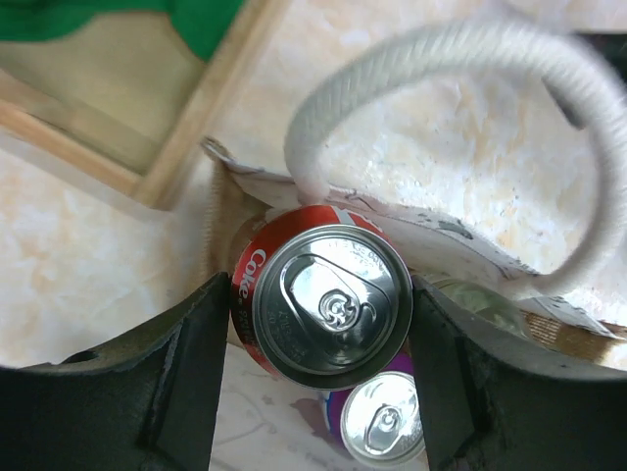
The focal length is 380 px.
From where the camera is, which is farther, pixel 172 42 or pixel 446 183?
pixel 446 183

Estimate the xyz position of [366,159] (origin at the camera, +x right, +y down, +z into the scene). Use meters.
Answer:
(0.040, -0.064, 0.320)

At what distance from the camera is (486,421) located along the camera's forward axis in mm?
72

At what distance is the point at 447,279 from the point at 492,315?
43 millimetres

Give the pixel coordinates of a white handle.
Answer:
(441,54)

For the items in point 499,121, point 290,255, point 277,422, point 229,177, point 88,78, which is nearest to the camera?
point 290,255

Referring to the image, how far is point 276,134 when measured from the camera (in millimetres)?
310

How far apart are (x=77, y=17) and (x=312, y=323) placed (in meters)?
0.298

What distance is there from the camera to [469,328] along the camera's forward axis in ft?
0.300

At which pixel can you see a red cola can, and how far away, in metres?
[338,309], 0.123 metres

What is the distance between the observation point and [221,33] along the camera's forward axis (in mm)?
266

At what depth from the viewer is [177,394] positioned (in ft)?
0.289

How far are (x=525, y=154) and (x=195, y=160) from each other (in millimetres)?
285

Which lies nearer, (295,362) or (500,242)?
(295,362)

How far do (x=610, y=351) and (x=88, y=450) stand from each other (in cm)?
21.1

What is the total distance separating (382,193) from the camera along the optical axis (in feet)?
1.058

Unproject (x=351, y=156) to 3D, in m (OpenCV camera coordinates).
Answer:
(0.027, -0.066, 0.318)

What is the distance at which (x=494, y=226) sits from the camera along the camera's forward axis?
13.26 inches

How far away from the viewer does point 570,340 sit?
0.197 metres
